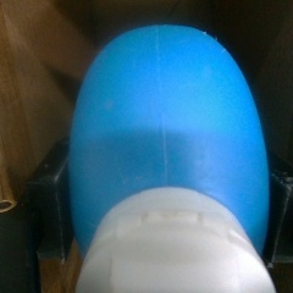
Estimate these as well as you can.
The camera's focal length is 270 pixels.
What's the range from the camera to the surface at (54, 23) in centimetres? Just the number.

12.1

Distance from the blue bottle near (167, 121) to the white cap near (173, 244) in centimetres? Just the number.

3.0

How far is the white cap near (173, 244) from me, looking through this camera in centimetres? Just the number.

5.2

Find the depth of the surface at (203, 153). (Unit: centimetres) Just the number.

6.7

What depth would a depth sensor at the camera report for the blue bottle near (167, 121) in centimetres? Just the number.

6.8

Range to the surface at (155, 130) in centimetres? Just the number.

6.8

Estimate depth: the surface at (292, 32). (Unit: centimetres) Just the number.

9.2

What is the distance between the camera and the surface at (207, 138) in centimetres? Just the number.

6.8

